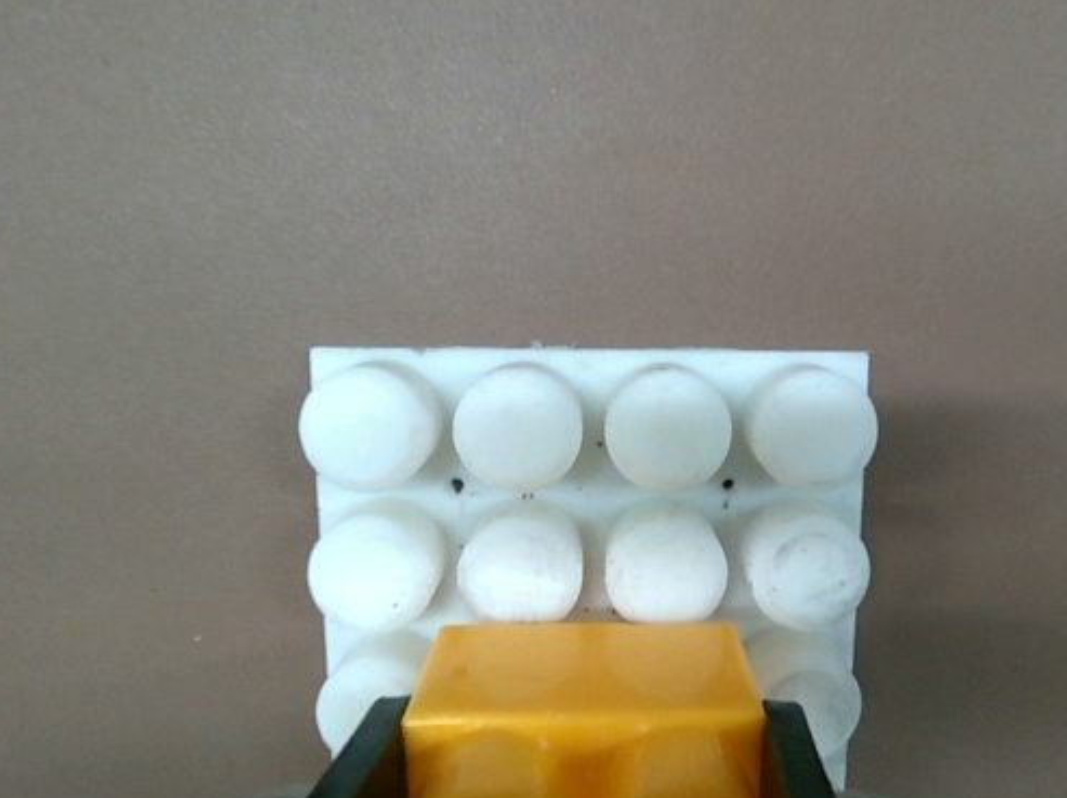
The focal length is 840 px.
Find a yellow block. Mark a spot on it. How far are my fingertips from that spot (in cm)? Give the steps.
Where the fingertips would meet: pixel (588, 739), depth ≈ 16.4 cm
Yellow block: pixel (570, 747), depth ≈ 14.1 cm
Forward = object depth - fingertip depth = 14.1 - 16.4 = -2.3 cm
Right of the fingertips ≈ -0.2 cm
Down from the fingertips ≈ -0.7 cm
Straight-line distance = √(forward² + right² + down²) = √((-2.3)² + (-0.2)² + (-0.7)²) = 2.4 cm
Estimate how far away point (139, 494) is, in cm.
19.6
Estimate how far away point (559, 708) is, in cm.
14.4
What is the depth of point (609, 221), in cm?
19.1
